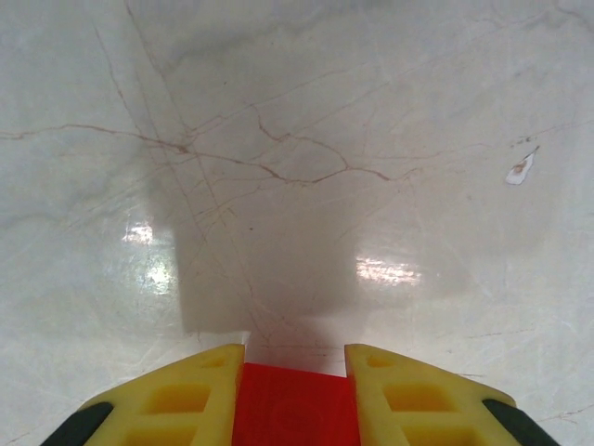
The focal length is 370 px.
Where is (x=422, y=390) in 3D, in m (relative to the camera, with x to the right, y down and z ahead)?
(0.025, 0.032, 0.070)

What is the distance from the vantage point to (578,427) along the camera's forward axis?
0.140 meters

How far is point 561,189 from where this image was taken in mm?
102

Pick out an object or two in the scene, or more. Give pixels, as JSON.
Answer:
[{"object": "red lego", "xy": [297, 409]}]

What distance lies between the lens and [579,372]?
130 mm

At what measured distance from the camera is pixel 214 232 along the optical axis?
94 millimetres

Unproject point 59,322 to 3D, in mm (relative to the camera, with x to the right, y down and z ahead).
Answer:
(-63, 27, 98)

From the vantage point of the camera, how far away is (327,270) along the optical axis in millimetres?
102

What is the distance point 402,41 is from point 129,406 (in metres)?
0.093

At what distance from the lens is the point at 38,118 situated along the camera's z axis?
8.0cm

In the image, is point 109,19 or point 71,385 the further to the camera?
point 71,385

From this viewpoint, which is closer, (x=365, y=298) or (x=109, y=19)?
(x=109, y=19)

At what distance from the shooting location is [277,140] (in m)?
0.088

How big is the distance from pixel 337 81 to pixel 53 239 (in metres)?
0.079

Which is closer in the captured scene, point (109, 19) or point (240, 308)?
point (109, 19)

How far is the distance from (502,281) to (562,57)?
6.3 centimetres

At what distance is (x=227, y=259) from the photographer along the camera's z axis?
0.098 m

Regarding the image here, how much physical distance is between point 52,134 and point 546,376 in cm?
17.0
